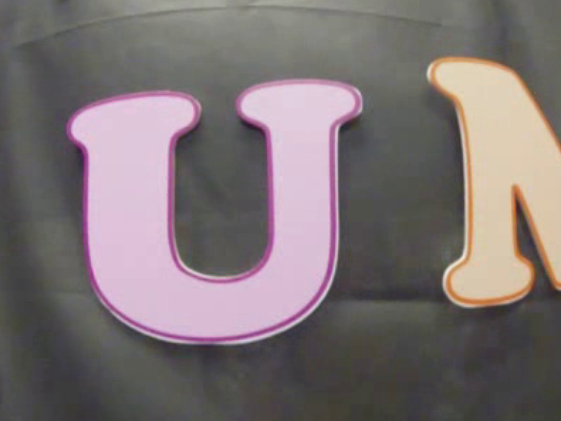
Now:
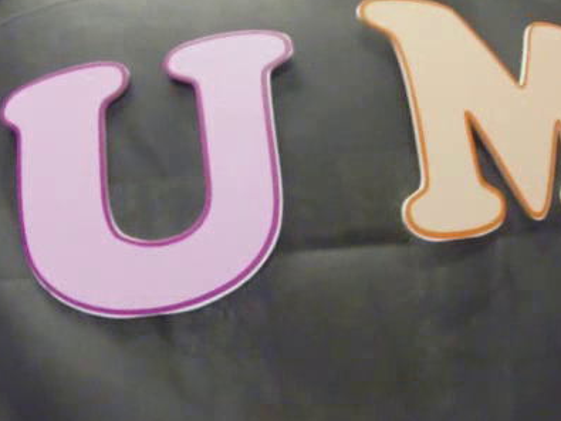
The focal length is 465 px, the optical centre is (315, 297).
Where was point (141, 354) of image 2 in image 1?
[189, 375]
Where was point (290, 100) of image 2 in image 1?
[354, 155]
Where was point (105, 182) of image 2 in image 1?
[172, 216]
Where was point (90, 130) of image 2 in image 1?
[159, 162]
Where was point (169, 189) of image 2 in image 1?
[232, 228]
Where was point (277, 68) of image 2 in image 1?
[345, 124]
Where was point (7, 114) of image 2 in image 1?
[74, 131]
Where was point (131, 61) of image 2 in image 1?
[202, 95]
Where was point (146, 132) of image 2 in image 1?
[213, 170]
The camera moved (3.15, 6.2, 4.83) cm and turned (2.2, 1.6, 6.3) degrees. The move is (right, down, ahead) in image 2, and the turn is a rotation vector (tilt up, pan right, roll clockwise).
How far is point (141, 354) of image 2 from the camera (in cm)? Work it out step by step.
In image 1: (189, 375)
Lens distortion: too large to triangulate
Estimated depth ≈ 38.6 cm
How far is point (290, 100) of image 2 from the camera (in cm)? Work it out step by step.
In image 1: (354, 155)
Lens distortion: too large to triangulate
Estimated depth ≈ 38.5 cm
